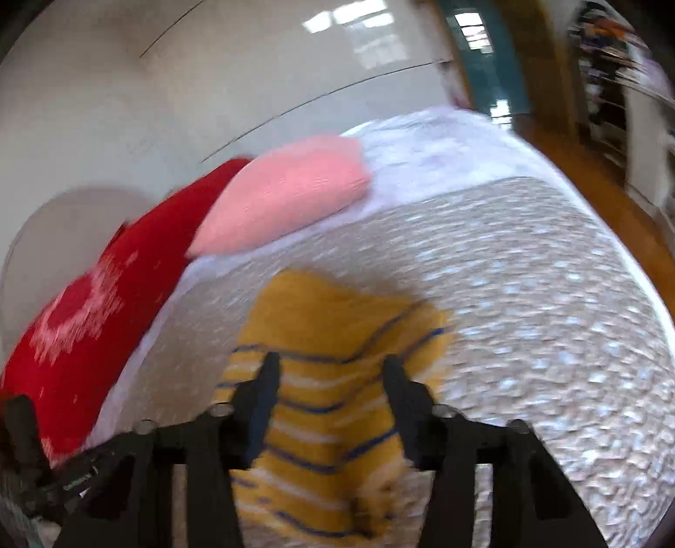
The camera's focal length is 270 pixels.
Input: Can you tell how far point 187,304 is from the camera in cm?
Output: 53.9
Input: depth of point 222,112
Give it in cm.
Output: 167.5
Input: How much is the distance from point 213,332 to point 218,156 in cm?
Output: 201.9
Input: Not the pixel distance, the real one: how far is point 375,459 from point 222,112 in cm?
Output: 226.2
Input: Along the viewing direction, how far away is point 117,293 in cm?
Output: 47.5
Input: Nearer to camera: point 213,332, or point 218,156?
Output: point 213,332
